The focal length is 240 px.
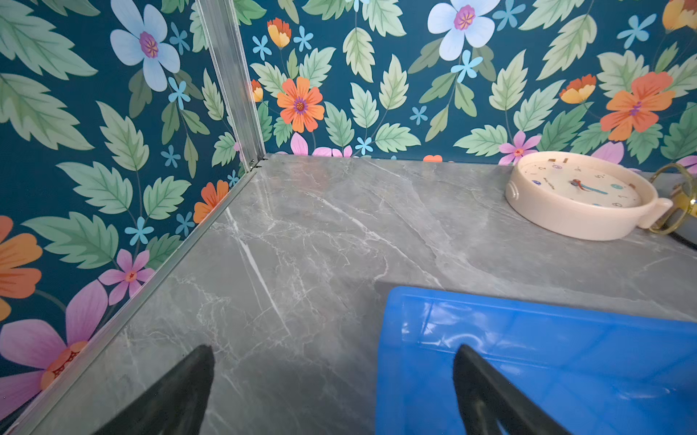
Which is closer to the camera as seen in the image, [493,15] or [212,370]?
[212,370]

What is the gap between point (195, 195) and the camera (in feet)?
1.268

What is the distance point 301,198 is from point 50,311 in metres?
0.269

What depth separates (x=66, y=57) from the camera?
22.7cm

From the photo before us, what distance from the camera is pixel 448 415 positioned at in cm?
14.9

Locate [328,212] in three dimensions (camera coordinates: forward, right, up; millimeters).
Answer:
(318, -8, 8)

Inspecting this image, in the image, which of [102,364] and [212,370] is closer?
[212,370]

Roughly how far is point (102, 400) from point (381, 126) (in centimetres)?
44.7

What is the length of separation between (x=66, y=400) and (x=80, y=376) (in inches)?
0.61

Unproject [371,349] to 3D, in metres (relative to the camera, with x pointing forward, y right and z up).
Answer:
(0.186, 0.028, -0.093)

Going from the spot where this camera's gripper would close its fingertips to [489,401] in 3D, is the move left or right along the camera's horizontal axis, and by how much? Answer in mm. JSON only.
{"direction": "right", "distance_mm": 49}

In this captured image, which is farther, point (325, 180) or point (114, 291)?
point (325, 180)

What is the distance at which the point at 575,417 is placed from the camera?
0.147 m

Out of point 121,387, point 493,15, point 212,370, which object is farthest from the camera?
point 493,15

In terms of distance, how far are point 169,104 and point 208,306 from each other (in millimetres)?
273

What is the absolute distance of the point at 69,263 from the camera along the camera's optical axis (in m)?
0.235

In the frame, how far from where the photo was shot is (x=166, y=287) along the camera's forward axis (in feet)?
0.790

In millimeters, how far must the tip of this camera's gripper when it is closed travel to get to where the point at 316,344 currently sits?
106

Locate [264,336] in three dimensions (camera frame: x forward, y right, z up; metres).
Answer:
(0.198, -0.057, -0.089)

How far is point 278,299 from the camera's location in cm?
22.3

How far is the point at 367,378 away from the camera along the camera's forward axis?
17.1 cm

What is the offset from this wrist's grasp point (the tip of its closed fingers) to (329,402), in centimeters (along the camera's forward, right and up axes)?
(6.7, -0.3, -6.3)

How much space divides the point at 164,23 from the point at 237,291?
1.126ft

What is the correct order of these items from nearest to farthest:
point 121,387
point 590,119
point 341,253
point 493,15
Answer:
1. point 121,387
2. point 341,253
3. point 493,15
4. point 590,119

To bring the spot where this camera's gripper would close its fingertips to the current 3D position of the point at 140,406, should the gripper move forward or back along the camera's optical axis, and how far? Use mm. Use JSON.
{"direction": "back", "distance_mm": 30}

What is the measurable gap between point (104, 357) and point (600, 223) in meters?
0.465

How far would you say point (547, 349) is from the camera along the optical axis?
0.160 meters
